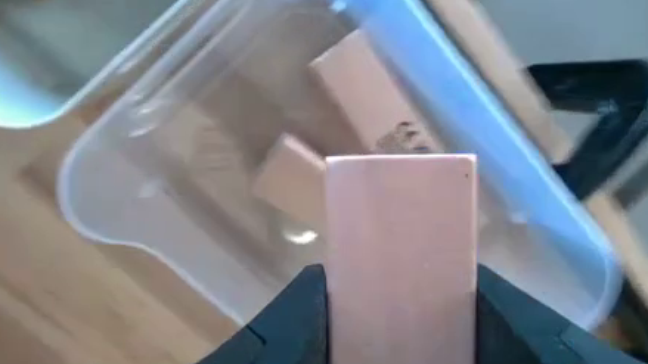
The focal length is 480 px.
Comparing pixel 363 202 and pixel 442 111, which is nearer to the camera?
pixel 363 202

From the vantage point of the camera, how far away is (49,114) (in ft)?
0.529

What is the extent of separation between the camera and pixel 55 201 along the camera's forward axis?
0.801 ft

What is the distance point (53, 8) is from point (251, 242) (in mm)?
146

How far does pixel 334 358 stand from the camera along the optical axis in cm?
9.2

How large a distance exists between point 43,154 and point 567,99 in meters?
0.293

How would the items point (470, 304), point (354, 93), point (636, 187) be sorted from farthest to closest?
1. point (636, 187)
2. point (354, 93)
3. point (470, 304)

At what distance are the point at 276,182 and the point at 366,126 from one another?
0.173ft

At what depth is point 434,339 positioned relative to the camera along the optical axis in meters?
0.090

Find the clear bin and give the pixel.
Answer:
(486, 130)

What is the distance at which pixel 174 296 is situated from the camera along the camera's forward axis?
26.2 centimetres

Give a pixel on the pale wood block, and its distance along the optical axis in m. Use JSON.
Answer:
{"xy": [374, 100], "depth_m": 0.234}

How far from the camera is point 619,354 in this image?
0.209 feet

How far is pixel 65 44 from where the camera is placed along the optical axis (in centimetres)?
23.3

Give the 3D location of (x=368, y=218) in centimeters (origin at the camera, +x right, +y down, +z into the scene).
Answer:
(0.9, 0.7, 9.2)

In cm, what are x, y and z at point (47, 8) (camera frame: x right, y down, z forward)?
(-12.7, -8.0, 22.9)

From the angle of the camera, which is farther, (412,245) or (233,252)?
(233,252)

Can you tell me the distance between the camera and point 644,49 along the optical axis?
118.2cm

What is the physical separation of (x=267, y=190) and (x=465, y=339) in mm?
147
